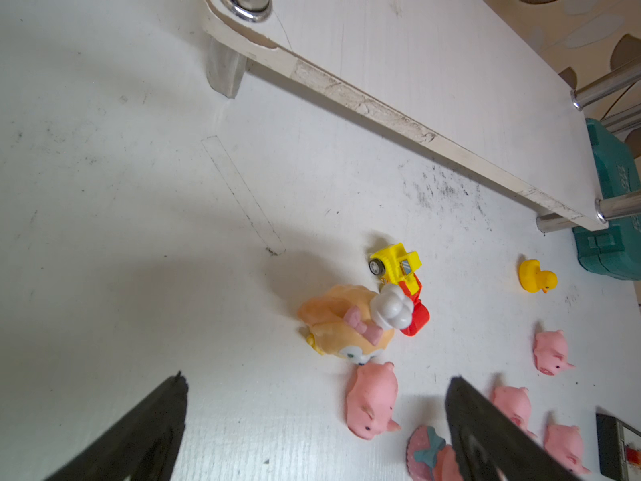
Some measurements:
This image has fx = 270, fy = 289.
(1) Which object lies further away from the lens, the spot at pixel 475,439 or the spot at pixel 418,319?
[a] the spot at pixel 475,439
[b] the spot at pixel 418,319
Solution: b
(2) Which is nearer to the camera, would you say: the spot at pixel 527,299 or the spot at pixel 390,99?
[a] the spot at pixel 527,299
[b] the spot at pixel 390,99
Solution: b
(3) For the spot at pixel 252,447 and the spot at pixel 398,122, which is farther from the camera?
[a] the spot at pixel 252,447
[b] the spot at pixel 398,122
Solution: b
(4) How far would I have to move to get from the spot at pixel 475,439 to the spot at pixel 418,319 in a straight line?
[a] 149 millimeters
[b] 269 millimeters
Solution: a
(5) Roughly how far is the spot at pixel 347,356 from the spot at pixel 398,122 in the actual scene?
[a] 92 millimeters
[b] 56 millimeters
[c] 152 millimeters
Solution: c
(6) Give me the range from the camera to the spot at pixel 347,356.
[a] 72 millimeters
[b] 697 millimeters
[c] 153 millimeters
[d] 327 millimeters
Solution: c
